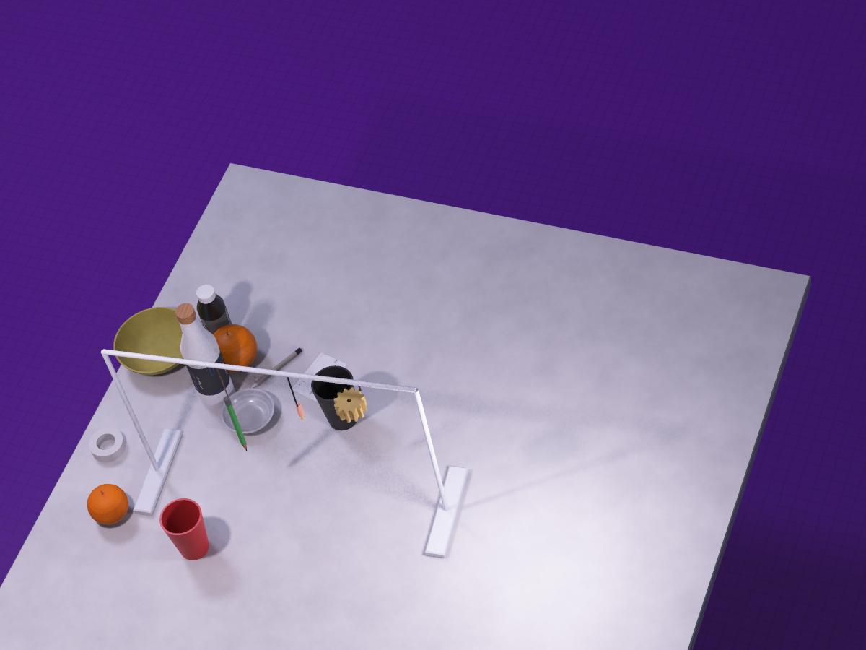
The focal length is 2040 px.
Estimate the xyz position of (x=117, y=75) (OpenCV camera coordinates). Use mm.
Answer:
(-769, -607, 4978)

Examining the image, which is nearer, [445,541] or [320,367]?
[445,541]

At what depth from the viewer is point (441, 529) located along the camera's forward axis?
316.4 centimetres

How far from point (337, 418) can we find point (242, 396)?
0.186 meters

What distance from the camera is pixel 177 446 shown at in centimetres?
334.1

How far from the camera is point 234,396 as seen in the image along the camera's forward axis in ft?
11.042

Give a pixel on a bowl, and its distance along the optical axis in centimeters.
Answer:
[150,339], 348.2 centimeters

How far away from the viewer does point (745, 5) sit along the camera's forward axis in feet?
15.808

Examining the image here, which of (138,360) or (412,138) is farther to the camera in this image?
(412,138)

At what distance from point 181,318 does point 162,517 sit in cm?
31.2

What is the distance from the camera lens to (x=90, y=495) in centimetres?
324.5

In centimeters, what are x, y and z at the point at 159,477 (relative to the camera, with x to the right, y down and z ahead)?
(-44.2, 24.6, 329.8)

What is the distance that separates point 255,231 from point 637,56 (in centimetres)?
148.3

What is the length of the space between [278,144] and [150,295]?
1.622 ft

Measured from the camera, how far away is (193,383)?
3348 millimetres

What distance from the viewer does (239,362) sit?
337.4 cm

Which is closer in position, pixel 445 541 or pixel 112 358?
pixel 445 541

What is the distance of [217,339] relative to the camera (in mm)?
3376
